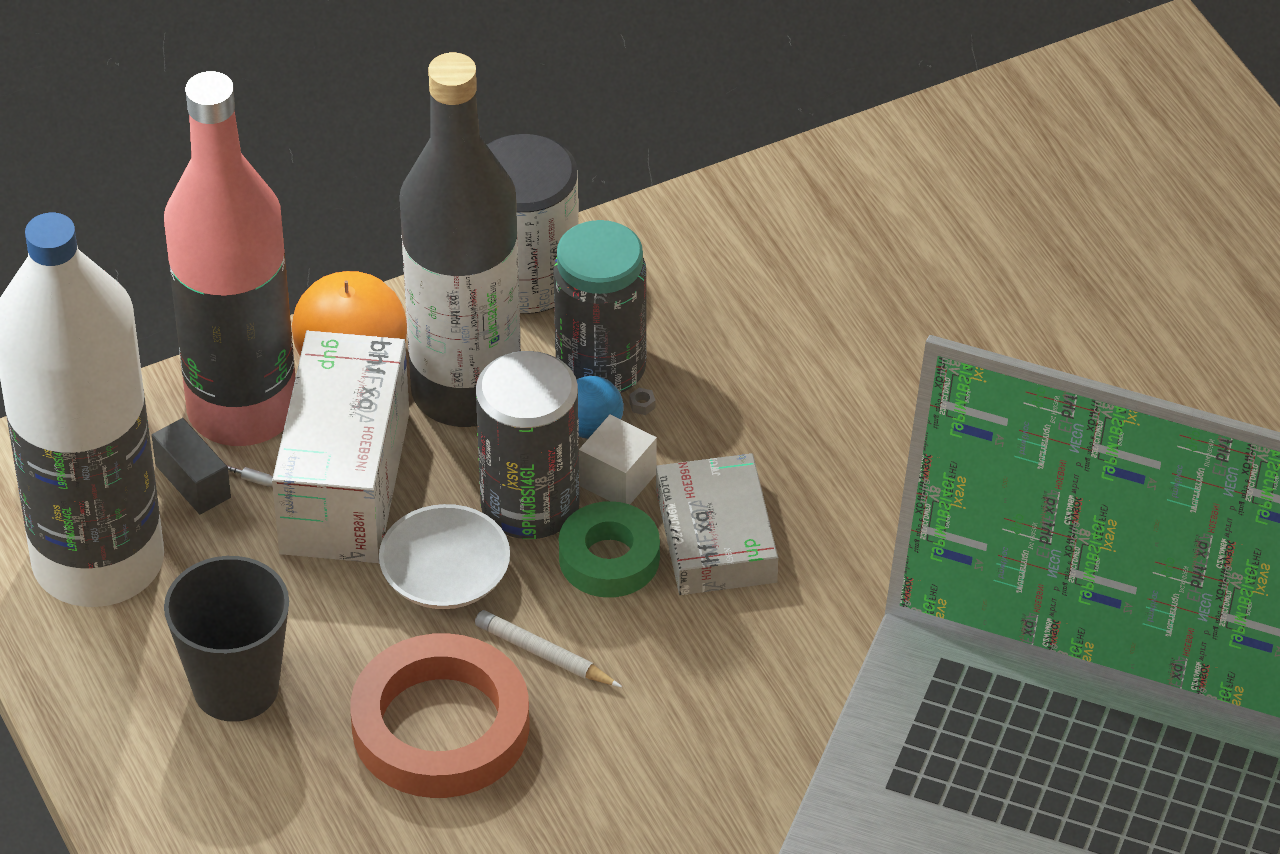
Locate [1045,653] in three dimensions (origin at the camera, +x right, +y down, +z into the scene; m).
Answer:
(0.261, 0.146, 2.809)

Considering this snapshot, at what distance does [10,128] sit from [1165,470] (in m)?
1.817

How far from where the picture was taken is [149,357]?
402.7 cm

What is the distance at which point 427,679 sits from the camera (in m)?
2.814

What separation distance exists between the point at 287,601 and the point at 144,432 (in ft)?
0.475

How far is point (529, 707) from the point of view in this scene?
2.801m

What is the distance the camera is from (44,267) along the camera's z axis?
8.703 feet

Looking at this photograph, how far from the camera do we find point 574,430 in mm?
2835

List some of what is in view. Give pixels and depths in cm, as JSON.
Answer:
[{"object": "bottle", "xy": [78, 423], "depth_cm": 271.8}]

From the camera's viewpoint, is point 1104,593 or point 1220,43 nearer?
point 1104,593

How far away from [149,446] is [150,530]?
67mm

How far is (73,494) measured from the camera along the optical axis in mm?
2769

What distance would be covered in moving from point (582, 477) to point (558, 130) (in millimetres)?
1346

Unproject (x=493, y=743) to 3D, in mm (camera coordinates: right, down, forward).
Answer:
(-92, 200, 2752)

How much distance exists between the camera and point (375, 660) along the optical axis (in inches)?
110.05

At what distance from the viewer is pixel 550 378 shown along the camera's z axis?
282.3 centimetres

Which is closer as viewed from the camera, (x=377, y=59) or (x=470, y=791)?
(x=470, y=791)

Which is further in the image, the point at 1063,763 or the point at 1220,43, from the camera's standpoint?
the point at 1220,43
